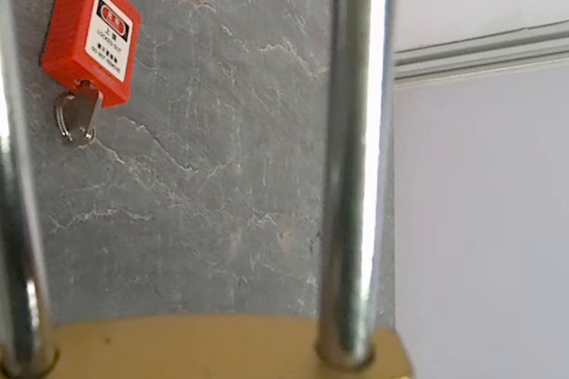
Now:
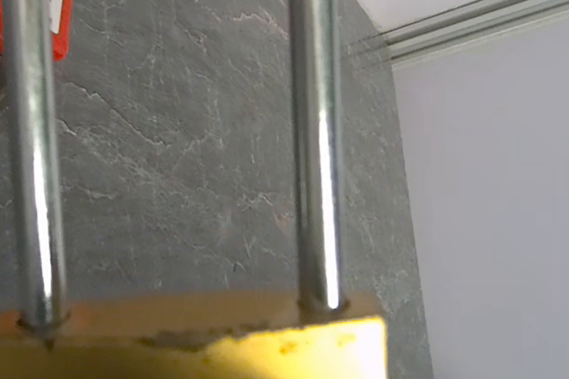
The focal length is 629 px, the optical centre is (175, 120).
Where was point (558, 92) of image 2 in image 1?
[545, 136]
